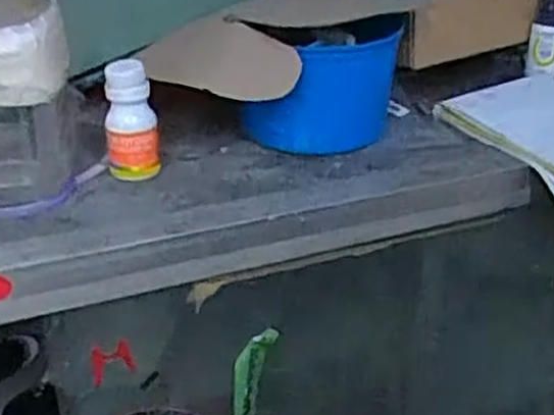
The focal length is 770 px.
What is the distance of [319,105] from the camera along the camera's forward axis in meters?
0.66

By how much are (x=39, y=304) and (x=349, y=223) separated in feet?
0.81

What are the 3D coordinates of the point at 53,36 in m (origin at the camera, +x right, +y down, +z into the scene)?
(-0.159, -0.123, 0.565)

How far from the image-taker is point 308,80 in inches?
25.32

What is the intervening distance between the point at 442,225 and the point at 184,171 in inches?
9.12

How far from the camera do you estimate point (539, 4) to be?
2.820ft

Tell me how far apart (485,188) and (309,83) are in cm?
18.1

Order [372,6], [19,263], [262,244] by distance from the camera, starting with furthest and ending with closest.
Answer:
[372,6], [262,244], [19,263]

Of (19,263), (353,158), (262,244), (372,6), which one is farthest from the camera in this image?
(372,6)

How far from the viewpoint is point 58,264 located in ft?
1.81

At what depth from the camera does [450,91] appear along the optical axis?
80.1cm

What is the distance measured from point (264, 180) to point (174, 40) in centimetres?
13.7

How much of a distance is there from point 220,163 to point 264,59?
105 mm

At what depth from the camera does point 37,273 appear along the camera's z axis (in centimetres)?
54.7

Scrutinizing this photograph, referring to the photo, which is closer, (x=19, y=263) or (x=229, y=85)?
(x=19, y=263)

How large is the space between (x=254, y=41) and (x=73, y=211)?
0.639 feet

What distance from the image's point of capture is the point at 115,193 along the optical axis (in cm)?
63.8

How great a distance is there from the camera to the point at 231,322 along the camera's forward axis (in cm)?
73.4

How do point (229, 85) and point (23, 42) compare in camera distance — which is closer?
point (23, 42)

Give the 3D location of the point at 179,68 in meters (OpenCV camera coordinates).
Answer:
(-0.079, -0.112, 0.630)

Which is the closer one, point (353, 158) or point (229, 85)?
point (229, 85)

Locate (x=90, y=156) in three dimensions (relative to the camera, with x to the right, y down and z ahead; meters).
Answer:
(-0.160, -0.044, 0.678)

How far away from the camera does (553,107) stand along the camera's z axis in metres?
0.79
